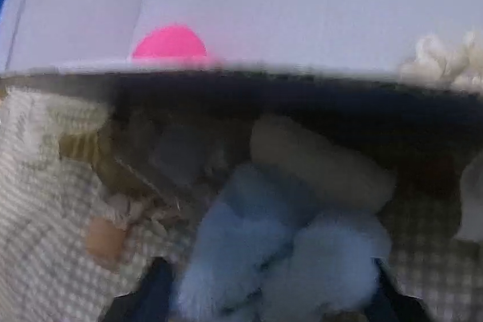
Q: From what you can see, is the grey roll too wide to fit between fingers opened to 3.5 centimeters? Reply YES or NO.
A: NO
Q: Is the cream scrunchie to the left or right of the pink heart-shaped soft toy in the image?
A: right
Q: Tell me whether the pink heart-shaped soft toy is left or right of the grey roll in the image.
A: left
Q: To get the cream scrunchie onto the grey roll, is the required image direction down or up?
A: down
